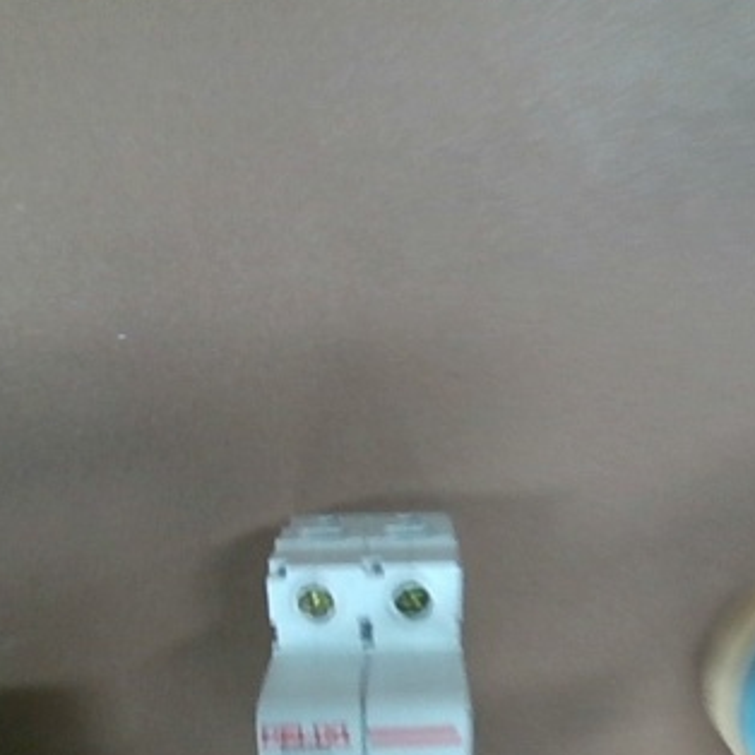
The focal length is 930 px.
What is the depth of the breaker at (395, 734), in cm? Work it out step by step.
True size ≈ 3.6 cm
Endpoints: (256, 734), (472, 734)
Apparent size = 472 - 256 = 216 px
Depth = focal length · true size / apparent size = 930 · 3.6 / 216 = 15.5 cm
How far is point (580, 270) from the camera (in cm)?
19.7
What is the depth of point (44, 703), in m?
0.220
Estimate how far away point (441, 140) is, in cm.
19.0
